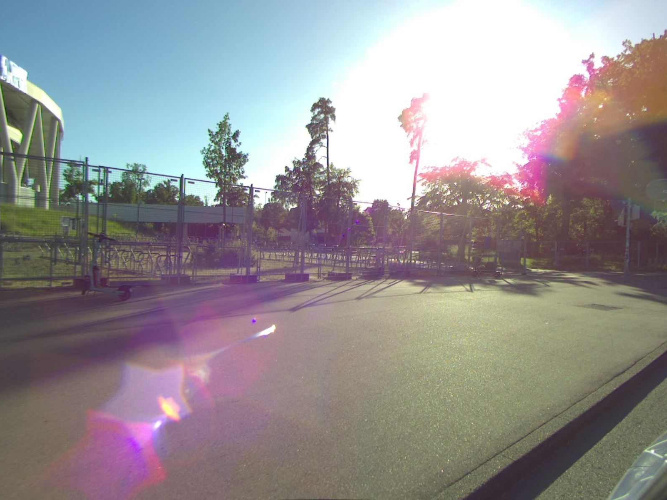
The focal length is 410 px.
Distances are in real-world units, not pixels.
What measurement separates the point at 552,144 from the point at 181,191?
38.0m

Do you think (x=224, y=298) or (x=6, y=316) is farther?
(x=224, y=298)

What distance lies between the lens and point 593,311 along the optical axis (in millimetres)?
8751

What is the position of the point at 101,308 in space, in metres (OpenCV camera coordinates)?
(-3.86, 0.93, 6.81)

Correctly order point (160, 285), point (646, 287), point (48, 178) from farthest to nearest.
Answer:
point (646, 287) > point (160, 285) > point (48, 178)

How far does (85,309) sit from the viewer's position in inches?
262

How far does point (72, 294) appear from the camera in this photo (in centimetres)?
801

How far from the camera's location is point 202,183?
35.9 ft

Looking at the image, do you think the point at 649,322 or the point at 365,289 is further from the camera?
the point at 365,289

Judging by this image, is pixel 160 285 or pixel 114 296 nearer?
pixel 114 296

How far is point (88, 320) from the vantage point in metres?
5.86

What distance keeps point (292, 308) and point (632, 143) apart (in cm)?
2969

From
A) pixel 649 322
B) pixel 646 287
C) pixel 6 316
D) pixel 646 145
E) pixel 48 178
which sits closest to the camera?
pixel 6 316

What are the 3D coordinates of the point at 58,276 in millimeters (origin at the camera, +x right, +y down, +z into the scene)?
(-7282, 660, 10834)

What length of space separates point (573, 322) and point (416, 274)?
10.1 metres

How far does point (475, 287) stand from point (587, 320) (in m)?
4.59

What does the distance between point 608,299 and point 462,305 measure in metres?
5.26

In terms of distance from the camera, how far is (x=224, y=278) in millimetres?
12194

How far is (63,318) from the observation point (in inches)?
231

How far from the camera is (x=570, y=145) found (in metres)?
34.9

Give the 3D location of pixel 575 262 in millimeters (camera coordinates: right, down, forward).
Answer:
(19366, 942, 33594)

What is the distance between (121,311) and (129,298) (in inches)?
55.2

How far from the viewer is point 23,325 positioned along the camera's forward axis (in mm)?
5414
